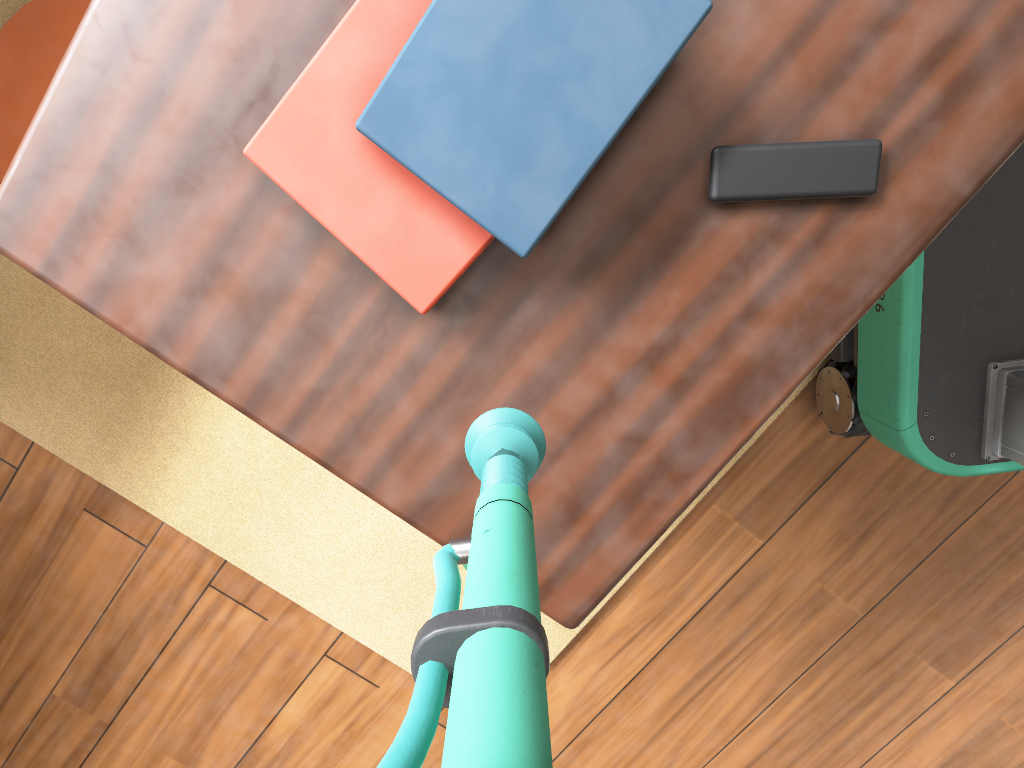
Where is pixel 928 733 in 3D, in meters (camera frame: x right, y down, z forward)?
(0.917, 0.769, 1.248)

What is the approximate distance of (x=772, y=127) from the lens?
0.470 m

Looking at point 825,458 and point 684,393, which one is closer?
point 684,393

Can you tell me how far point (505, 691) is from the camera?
0.095 m

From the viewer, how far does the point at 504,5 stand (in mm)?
396

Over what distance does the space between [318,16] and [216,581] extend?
1090 millimetres

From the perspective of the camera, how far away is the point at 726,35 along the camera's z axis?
45.3 centimetres

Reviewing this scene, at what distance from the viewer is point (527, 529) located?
0.154 metres

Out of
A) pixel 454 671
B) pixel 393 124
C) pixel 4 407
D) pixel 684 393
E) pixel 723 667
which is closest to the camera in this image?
pixel 454 671

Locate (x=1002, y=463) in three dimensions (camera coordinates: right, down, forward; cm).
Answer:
(69.8, 11.3, 80.7)

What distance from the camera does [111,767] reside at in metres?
1.283

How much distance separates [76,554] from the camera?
45.08 inches

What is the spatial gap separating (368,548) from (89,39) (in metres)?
0.900

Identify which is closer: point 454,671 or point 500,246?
point 454,671

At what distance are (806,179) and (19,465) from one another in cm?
138.9

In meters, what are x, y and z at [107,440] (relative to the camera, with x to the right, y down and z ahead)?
(-0.761, 0.106, 1.067)

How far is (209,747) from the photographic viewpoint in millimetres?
1267

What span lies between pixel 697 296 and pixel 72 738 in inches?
63.91

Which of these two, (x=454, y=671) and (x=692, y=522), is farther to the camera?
(x=692, y=522)

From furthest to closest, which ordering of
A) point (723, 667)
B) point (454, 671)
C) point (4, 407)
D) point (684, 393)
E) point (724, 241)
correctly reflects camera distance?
point (723, 667)
point (4, 407)
point (684, 393)
point (724, 241)
point (454, 671)

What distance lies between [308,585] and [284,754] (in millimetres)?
454

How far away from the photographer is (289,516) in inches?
43.53

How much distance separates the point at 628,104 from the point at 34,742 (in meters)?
1.750
